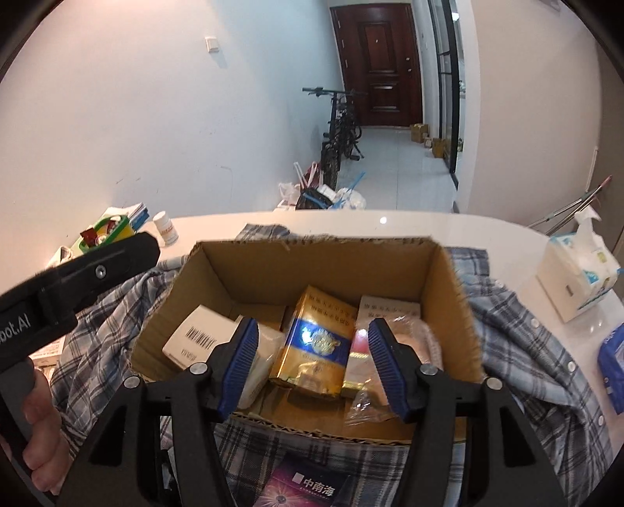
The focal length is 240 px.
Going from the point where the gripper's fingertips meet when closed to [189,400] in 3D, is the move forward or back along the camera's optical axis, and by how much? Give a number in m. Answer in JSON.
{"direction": "back", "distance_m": 0.071}

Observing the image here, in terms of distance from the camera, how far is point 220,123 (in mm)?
965

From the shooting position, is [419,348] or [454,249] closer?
[419,348]

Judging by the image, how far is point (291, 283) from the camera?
0.210 m

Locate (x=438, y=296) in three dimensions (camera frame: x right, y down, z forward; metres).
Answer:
(0.092, 0.026, 0.155)

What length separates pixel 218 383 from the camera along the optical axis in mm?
70

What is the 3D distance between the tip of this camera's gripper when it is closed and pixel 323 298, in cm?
7.5

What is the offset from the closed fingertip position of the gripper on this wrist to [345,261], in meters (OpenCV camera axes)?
(0.025, -0.036, 0.052)

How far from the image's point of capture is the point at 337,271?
190 millimetres

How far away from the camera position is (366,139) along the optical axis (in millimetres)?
2904

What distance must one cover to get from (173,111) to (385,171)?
1.900m

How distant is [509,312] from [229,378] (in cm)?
26.6

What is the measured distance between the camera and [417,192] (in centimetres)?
177.6

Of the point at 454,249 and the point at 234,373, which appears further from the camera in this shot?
the point at 454,249

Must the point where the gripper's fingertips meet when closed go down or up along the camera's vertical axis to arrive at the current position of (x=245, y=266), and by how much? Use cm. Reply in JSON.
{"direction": "up", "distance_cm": 3.1}

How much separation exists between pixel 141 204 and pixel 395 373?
0.661 metres

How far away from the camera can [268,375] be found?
6.95 inches

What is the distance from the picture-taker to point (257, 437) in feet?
0.514

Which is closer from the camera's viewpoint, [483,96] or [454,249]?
[454,249]

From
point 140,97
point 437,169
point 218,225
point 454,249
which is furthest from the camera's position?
point 437,169

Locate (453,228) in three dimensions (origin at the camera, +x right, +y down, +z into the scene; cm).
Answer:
(21.1, -4.8, 30.7)

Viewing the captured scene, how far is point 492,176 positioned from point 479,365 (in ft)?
4.603

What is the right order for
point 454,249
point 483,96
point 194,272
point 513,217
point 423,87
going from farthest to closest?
point 423,87
point 513,217
point 483,96
point 454,249
point 194,272

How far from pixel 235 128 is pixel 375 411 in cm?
132.1

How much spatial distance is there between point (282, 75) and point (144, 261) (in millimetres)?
1892

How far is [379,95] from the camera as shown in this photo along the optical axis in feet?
9.620

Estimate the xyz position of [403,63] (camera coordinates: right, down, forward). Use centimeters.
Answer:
(135.1, -287.7, 242.1)
